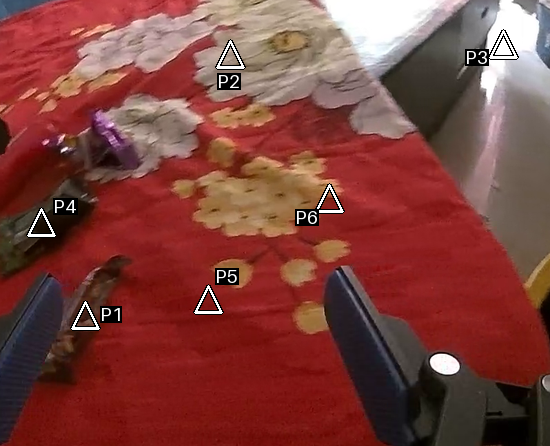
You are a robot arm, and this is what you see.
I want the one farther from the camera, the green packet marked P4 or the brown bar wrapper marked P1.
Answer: the green packet
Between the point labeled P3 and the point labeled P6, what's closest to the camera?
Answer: the point labeled P6
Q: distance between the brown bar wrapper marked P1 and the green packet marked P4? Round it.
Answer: approximately 0.07 meters
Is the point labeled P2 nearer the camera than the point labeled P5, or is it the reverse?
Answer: the point labeled P5
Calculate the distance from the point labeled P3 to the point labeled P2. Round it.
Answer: approximately 1.67 meters
